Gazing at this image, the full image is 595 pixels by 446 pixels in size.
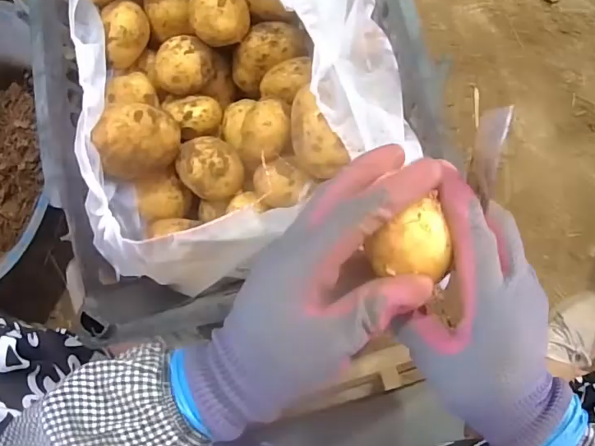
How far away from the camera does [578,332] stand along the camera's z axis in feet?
1.90

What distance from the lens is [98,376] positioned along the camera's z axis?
0.810ft

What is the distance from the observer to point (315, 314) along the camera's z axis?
0.24 m

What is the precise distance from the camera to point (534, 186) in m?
0.64

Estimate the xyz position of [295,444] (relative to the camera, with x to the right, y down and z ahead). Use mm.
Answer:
(-5, 219, 470)

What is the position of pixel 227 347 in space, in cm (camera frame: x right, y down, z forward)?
(-3.5, 6.1, 24.5)

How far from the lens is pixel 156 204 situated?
53.5 centimetres

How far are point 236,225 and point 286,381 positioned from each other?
177 millimetres

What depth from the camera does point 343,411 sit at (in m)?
0.47

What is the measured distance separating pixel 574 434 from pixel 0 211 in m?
0.72

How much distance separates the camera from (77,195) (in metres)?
0.42

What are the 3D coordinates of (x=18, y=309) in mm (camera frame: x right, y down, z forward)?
(-456, 128, 726)

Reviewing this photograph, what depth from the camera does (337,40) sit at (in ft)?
1.35

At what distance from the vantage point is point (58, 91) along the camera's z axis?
43.2cm

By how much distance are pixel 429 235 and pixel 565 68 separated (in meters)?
0.57
